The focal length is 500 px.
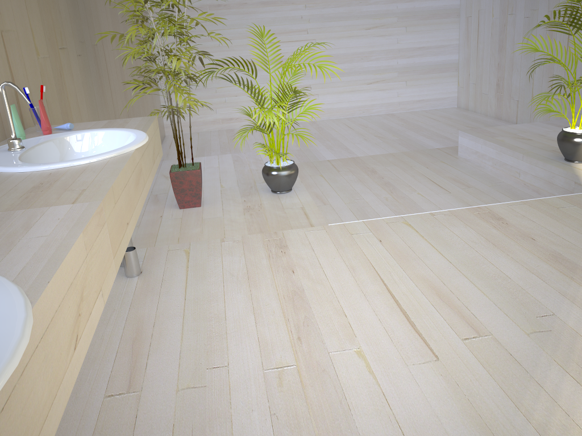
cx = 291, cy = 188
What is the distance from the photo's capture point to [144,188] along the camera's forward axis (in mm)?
1633

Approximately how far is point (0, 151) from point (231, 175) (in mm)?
2518

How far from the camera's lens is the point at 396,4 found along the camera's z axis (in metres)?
7.40

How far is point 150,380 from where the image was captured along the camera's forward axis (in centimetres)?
169

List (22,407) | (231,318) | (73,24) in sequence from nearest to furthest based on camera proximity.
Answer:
(22,407) → (231,318) → (73,24)

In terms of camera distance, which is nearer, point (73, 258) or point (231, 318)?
point (73, 258)

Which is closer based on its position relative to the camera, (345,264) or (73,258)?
(73,258)

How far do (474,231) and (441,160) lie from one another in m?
2.46

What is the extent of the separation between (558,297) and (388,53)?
6.12 m

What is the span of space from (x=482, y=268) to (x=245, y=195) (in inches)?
69.5

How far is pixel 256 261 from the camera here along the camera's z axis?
252cm

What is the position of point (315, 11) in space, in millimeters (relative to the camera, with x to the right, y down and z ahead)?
(356, -2551, 7251)

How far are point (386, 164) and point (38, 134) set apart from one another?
3.64 metres

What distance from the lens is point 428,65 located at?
7741mm

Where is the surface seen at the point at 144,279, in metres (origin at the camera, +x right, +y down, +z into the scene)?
(-0.70, 0.44, 2.42)

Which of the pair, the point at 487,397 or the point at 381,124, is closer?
the point at 487,397

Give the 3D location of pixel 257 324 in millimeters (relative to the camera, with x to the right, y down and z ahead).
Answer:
(-131, 537, 1975)

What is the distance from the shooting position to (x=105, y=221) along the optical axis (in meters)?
1.08

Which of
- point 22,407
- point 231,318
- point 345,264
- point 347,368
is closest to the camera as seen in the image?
point 22,407

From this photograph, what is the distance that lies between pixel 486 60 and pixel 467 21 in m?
0.80

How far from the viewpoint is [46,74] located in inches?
96.1

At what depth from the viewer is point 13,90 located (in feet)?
6.62

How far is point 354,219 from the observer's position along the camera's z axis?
12.1 feet
